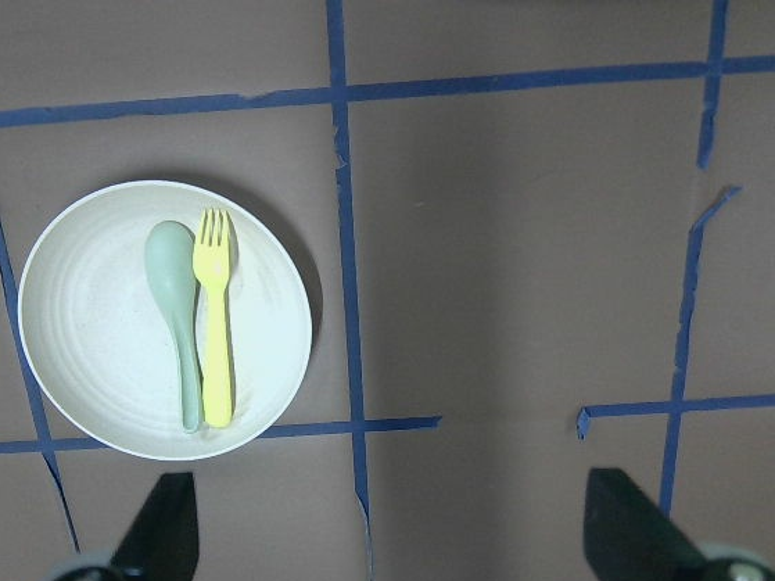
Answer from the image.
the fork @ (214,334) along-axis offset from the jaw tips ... 29.1 cm.
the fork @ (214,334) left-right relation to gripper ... Left.
